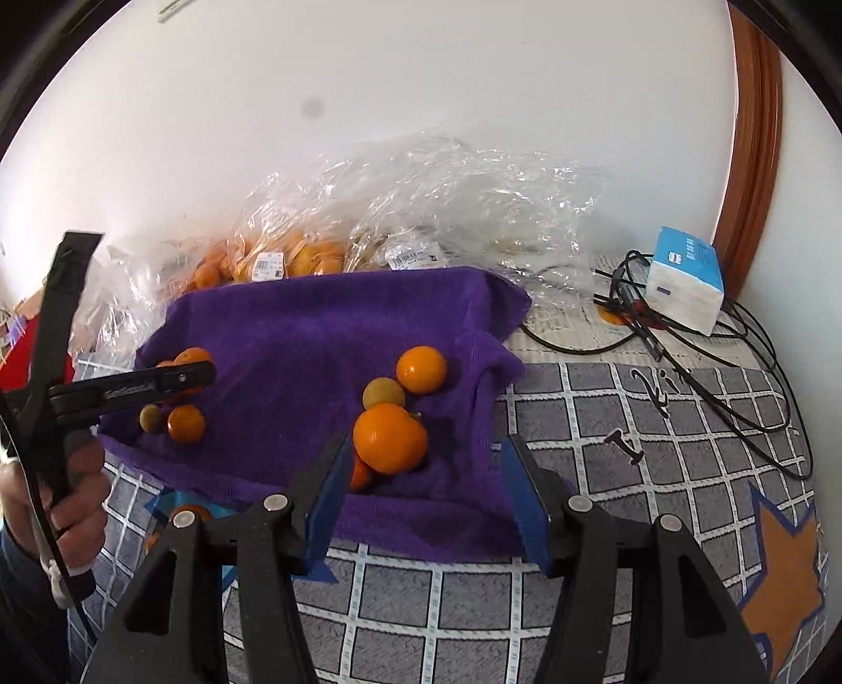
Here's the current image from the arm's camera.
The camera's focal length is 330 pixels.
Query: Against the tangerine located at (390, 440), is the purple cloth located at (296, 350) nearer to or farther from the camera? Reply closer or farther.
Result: Farther
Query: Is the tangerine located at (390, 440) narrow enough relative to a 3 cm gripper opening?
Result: Nope
